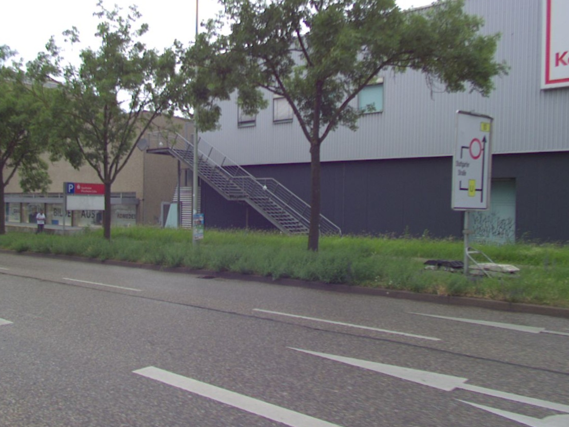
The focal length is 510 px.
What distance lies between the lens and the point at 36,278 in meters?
11.2

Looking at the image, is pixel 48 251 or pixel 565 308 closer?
pixel 565 308

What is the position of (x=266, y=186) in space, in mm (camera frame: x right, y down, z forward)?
(-1099, -1515, 29569)

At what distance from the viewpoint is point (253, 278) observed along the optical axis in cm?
1236

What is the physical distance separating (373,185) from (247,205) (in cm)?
703

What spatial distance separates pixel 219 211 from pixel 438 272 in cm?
2292

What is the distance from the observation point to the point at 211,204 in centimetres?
3296

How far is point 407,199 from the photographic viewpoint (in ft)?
84.6

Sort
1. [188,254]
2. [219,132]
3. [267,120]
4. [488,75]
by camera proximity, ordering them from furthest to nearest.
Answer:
1. [219,132]
2. [267,120]
3. [188,254]
4. [488,75]

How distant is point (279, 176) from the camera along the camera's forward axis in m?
29.9

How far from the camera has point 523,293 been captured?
9.35 m

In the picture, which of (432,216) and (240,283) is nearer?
(240,283)

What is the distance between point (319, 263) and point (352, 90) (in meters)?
4.99

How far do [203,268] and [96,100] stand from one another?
761cm

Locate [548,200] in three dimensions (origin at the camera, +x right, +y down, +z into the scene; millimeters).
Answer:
(10654, -539, 22594)

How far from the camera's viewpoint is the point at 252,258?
12.8 m

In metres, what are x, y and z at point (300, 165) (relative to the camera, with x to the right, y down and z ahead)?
(0.84, -2.62, 29.10)

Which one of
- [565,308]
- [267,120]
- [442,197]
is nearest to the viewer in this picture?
[565,308]

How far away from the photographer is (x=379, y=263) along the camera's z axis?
11.2 m

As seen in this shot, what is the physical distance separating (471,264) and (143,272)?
25.9 ft

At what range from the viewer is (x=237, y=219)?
31.7 m

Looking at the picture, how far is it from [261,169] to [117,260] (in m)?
15.8

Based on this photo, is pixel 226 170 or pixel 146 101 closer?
pixel 146 101
